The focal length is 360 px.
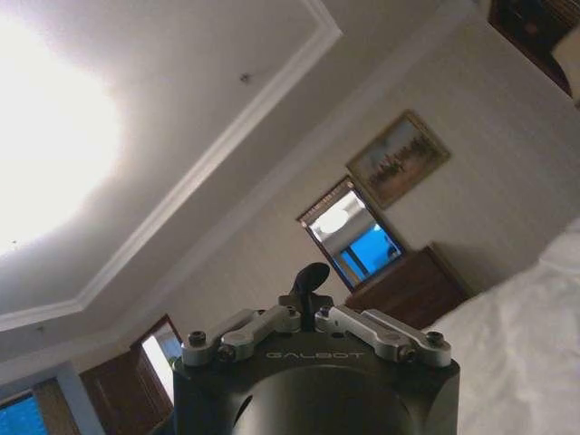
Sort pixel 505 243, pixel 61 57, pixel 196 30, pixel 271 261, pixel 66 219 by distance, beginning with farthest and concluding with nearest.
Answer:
1. pixel 271 261
2. pixel 505 243
3. pixel 66 219
4. pixel 196 30
5. pixel 61 57

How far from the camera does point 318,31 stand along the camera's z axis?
2.67m

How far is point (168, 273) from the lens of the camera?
441.4cm

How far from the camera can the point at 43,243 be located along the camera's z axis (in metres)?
2.71

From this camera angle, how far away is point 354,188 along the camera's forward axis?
3.58 m

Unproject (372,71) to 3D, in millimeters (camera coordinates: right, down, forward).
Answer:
(836, -1451, 3427)

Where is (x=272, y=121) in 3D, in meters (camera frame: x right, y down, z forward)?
(-0.120, -0.873, 3.140)

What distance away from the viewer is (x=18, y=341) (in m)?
3.56

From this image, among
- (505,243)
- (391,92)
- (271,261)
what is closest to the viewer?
(505,243)

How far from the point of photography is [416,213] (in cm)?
334.8

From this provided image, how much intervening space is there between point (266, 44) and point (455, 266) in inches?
96.85

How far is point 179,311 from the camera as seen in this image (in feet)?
15.20

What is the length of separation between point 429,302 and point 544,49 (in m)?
2.21

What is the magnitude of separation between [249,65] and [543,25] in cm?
225.9

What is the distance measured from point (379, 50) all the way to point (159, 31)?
208.2 centimetres

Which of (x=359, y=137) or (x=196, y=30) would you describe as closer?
(x=196, y=30)

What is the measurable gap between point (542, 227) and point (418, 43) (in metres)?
1.98

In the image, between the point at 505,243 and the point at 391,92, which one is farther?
the point at 391,92

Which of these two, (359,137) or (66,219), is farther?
(359,137)

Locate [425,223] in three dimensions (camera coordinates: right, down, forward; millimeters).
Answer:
(1307, 28, 3316)

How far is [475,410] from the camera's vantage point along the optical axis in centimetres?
64.4

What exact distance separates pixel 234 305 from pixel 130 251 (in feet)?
4.50

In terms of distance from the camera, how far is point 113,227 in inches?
123.45
